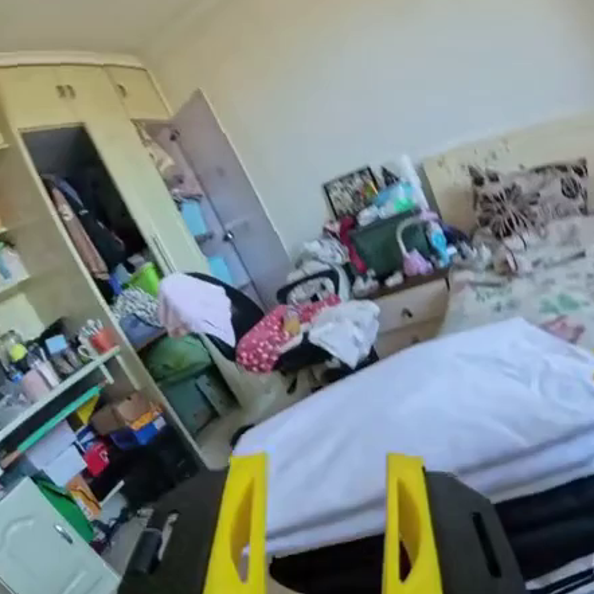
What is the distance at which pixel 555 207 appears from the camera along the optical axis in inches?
81.41

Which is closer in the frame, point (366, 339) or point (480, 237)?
point (366, 339)

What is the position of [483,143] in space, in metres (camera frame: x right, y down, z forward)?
(1.259, -1.199, 2.534)

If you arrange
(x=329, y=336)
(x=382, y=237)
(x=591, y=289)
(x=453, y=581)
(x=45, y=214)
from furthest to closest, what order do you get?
(x=382, y=237) > (x=45, y=214) > (x=329, y=336) > (x=591, y=289) > (x=453, y=581)

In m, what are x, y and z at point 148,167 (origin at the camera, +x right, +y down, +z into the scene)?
(-1.133, -1.079, 2.907)

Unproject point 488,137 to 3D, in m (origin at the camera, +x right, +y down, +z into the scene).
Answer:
(1.304, -1.254, 2.537)

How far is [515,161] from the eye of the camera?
7.933 feet

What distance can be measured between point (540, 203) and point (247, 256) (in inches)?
92.02

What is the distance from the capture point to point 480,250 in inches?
85.33

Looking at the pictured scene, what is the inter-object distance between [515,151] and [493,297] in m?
1.489

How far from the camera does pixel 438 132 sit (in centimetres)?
269.1

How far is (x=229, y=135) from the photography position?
129.89 inches

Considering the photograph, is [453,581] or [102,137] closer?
[453,581]

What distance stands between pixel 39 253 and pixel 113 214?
62.1 cm

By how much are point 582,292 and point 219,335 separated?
1.580 m

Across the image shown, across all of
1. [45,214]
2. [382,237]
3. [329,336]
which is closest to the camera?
[329,336]

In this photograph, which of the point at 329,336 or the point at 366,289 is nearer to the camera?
the point at 329,336

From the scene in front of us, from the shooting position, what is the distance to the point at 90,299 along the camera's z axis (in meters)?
2.194

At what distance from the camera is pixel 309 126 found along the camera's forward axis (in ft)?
10.075

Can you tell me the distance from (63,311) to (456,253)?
255.1 centimetres

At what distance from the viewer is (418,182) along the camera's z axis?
9.192ft

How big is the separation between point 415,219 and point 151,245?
5.784ft

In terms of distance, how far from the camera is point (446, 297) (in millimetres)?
2272
